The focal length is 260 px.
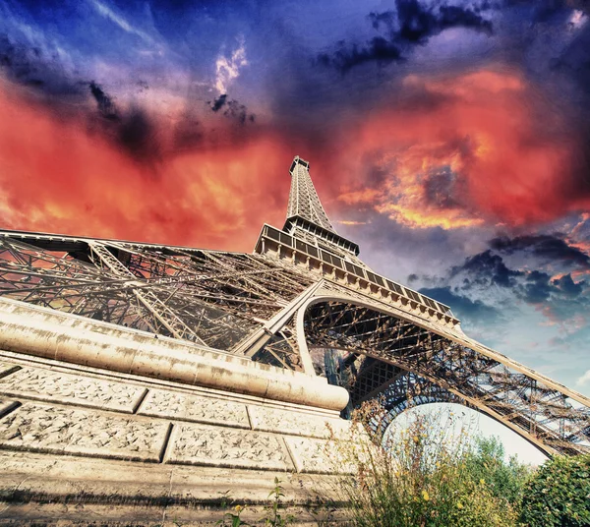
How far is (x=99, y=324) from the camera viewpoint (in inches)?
99.2

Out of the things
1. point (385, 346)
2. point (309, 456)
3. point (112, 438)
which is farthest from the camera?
point (385, 346)

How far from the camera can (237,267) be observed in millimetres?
10203

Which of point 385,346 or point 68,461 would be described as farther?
point 385,346

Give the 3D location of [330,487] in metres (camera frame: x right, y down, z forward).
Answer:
(0.30, 1.88, 2.19)

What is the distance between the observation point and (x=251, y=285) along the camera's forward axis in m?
9.09

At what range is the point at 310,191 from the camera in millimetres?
40219

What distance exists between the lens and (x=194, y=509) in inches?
55.7

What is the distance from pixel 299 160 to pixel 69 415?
178 ft

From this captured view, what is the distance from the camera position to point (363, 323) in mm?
17516

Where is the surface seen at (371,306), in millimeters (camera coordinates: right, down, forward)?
(4007, 2249, 13734)

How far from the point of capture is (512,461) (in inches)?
893

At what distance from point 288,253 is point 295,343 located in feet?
37.2

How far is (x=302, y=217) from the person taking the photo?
27656 millimetres

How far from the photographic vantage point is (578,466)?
5965 millimetres

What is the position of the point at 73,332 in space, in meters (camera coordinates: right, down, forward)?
(-1.96, 0.61, 2.31)

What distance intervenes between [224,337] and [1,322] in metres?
5.48

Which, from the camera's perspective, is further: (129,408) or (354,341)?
(354,341)

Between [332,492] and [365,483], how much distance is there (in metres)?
0.28

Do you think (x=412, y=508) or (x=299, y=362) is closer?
(x=412, y=508)

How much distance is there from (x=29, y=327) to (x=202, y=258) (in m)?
8.56

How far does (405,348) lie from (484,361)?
432 cm

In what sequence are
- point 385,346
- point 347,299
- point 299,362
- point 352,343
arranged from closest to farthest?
1. point 299,362
2. point 347,299
3. point 352,343
4. point 385,346
